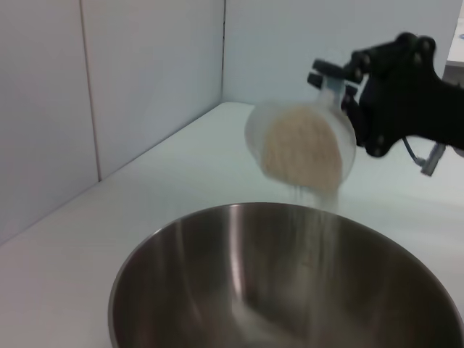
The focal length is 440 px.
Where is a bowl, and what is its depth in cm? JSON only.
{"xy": [237, 275], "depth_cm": 39.3}
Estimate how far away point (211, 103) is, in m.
0.862
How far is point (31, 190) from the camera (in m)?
0.483
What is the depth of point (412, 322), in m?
0.323
